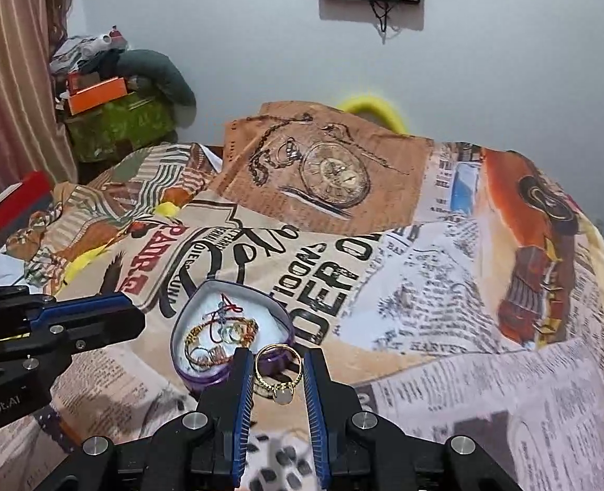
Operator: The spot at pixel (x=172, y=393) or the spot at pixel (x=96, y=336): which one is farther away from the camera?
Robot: the spot at pixel (x=172, y=393)
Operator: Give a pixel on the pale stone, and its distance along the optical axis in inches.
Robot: (x=283, y=393), 9 inches
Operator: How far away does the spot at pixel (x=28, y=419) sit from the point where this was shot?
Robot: 7 inches
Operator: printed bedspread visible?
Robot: yes
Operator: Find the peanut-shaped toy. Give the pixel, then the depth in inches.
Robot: not visible
